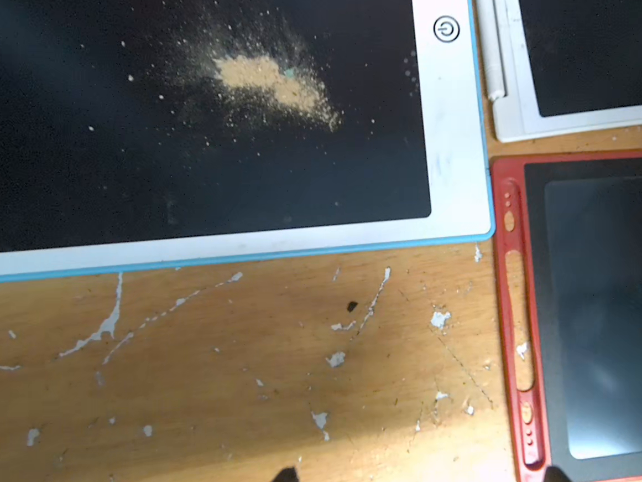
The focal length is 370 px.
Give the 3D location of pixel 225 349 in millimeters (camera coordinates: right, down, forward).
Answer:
(-39, 45, 175)

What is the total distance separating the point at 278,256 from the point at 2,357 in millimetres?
121

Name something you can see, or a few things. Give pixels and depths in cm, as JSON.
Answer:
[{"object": "blue-edged tablet", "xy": [98, 110], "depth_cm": 19.7}]

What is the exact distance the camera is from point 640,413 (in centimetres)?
13.6

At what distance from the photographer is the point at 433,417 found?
0.506 feet

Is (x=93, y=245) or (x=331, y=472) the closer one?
(x=331, y=472)

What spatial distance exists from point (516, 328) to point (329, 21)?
6.29 inches

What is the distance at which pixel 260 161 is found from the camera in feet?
0.596

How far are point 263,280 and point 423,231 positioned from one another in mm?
75

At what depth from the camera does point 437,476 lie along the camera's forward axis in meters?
0.150

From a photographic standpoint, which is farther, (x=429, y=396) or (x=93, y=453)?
(x=93, y=453)

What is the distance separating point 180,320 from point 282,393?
5.4 centimetres

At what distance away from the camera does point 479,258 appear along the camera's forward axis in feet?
0.528

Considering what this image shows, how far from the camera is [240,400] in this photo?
171mm

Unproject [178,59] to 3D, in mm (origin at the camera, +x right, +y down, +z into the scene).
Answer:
(-60, -75, 195)

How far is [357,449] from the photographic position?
159 mm

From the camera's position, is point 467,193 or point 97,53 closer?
point 467,193

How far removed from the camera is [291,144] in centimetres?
18.0
